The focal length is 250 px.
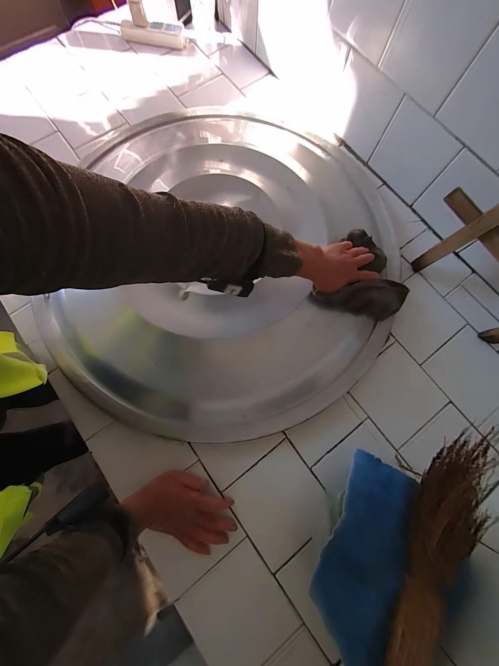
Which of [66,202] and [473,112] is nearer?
[66,202]

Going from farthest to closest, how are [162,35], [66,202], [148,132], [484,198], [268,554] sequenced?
1. [162,35]
2. [148,132]
3. [484,198]
4. [268,554]
5. [66,202]

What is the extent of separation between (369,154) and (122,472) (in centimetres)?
86.9

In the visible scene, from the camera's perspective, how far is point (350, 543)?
0.354 meters

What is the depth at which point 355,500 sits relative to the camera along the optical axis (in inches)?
14.65

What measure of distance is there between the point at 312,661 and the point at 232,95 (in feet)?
3.961

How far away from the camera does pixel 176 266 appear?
24.2 centimetres

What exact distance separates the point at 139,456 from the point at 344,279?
0.481 metres

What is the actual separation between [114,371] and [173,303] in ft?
0.550

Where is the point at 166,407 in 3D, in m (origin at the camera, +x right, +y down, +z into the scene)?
(-0.149, 0.133, 0.443)

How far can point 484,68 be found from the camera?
0.381m

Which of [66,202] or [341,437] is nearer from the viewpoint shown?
[66,202]

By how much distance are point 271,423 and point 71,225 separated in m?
0.401

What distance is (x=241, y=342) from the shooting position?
0.445 metres

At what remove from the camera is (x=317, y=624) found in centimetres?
40.4

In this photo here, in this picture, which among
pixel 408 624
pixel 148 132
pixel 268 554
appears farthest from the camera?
pixel 148 132

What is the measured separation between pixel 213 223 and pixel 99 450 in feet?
1.463

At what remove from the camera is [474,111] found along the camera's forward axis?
419 mm

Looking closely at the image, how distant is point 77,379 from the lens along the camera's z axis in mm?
461

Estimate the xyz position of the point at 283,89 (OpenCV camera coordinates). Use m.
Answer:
(0.095, -0.688, 0.701)

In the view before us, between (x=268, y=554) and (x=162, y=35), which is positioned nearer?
(x=268, y=554)

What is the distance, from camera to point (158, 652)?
2.373 ft

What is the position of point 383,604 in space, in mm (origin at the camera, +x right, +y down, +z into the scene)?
(175, 354, 323)
